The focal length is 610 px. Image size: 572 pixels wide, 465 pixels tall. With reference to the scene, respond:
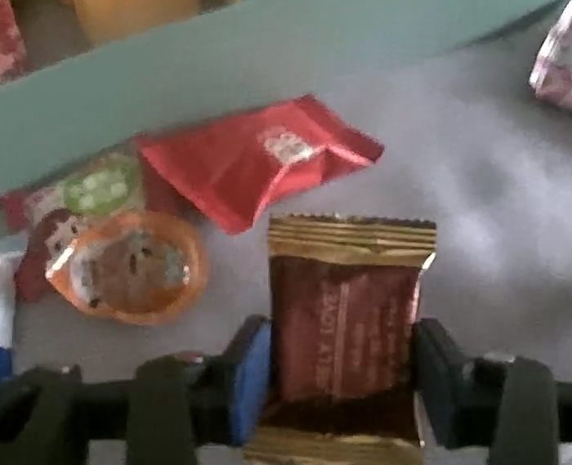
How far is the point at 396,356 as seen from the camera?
0.137 metres

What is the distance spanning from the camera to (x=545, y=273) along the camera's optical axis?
203mm

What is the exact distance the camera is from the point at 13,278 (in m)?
0.201

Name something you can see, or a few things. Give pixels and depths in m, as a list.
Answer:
- mint-green box (251, 44): 0.199 m
- grey cloth (497, 183): 0.220 m
- brown gold-edged snack packet (342, 338): 0.139 m

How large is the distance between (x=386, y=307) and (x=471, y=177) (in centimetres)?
10.2

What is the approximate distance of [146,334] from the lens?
0.642 feet

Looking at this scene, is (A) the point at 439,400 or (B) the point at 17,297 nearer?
(A) the point at 439,400

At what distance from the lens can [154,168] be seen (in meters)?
0.205

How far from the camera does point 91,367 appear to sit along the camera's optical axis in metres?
0.192

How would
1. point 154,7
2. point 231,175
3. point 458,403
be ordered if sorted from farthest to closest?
point 154,7, point 231,175, point 458,403

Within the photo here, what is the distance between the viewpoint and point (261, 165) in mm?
198

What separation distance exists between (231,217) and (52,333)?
0.246 ft

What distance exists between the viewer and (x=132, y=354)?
0.633 feet

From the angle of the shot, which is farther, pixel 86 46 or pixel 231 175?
pixel 86 46

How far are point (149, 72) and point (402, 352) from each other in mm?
121

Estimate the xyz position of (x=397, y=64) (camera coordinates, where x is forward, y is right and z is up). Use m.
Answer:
(0.242, 0.046, 0.069)

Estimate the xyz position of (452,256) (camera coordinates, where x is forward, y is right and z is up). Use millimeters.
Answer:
(207, 58, -9)

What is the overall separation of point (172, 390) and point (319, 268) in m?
0.059
